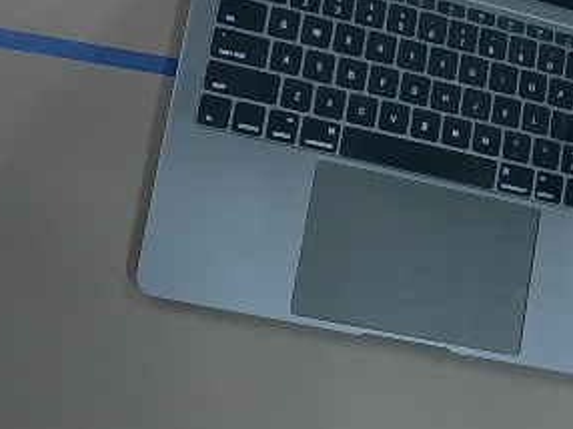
What's the distance from my viewpoint to the spot at [111, 413]? Round it.
Answer:
48 cm
How far is the spot at [111, 413] located from the spot at [249, 295]? Round it.
Answer:
9 cm
How far apart are the spot at [299, 327] and the spot at [495, 267] in real space, point to point? Round it.
Answer:
12 cm
Estimate the distance that separates the spot at [357, 243] and the spot at [343, 185]. Round it.
Answer:
3 cm
